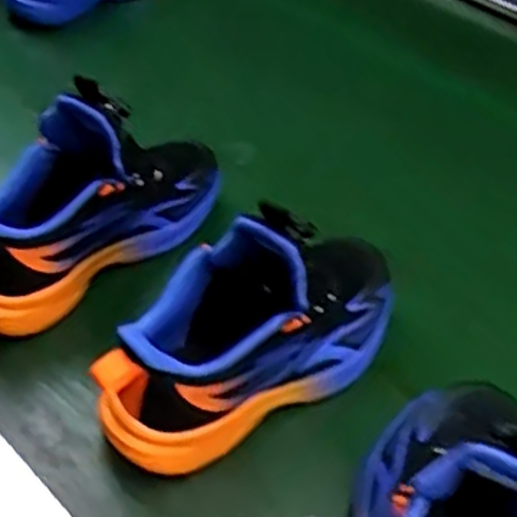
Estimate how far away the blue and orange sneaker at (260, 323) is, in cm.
54.6
